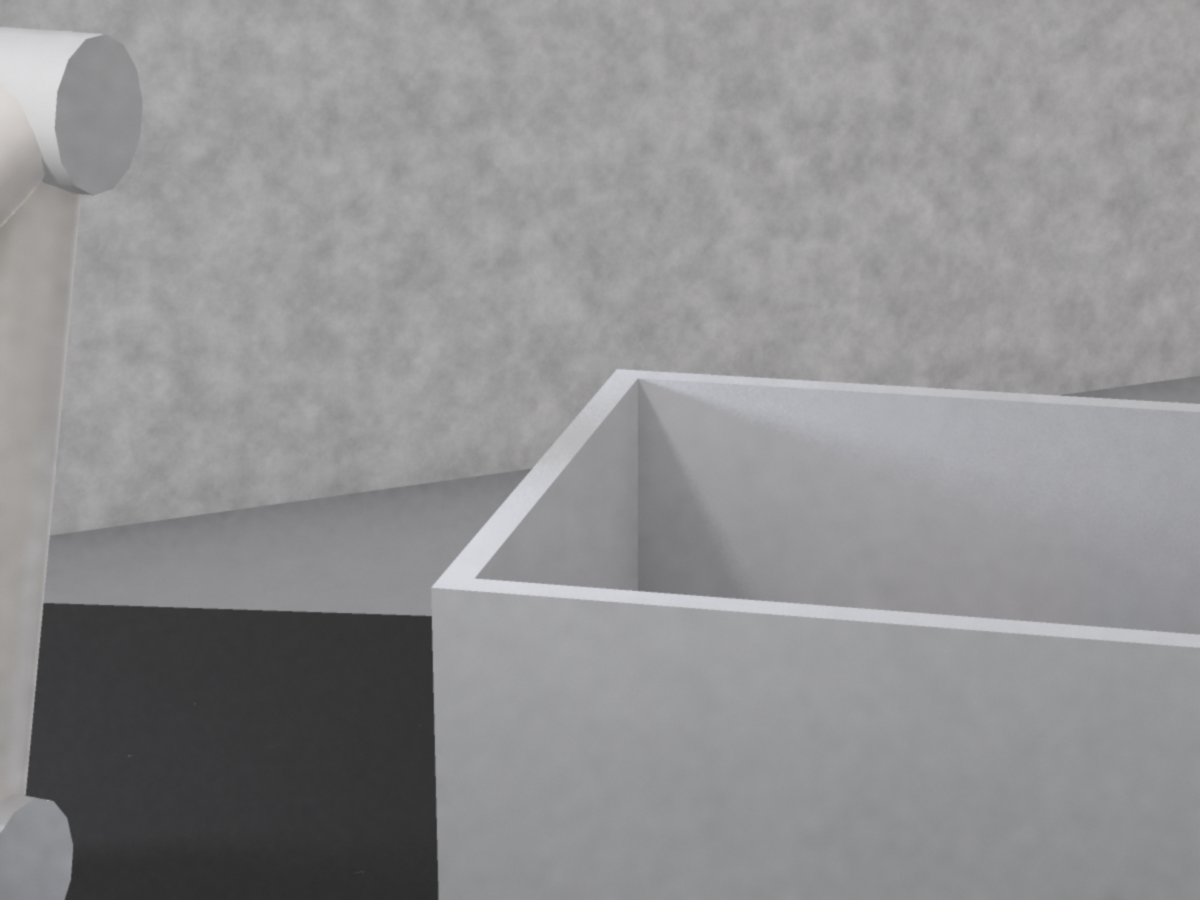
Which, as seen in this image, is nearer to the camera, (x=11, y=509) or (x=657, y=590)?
(x=11, y=509)

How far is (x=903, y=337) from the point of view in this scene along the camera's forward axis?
519.5 cm

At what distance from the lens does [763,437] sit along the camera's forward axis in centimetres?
131.0

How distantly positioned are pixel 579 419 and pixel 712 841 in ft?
0.845

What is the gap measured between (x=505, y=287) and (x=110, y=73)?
3.802 m

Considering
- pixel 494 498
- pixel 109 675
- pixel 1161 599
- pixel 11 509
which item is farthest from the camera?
pixel 494 498

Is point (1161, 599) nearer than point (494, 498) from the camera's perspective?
Yes

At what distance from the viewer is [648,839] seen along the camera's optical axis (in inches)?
41.79

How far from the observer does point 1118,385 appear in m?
5.420

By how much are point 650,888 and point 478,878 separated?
0.217 feet

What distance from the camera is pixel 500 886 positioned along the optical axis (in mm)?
1082

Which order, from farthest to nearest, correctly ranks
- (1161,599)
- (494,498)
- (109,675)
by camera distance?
(494,498)
(109,675)
(1161,599)

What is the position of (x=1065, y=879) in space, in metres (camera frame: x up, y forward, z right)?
(-0.153, 1.028, 0.166)

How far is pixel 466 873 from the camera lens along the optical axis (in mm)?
1083

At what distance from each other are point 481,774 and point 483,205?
3.758 m

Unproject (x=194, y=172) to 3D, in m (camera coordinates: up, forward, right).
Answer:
(0.440, 4.567, -0.643)

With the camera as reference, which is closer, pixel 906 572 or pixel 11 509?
pixel 11 509

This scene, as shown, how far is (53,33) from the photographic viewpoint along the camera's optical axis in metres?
1.041

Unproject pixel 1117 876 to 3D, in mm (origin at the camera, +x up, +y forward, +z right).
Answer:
(-151, 1023, 184)

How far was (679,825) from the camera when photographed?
1.057m

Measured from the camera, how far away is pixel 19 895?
105.2cm

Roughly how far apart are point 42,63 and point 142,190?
3.567 metres

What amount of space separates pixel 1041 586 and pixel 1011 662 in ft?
0.975
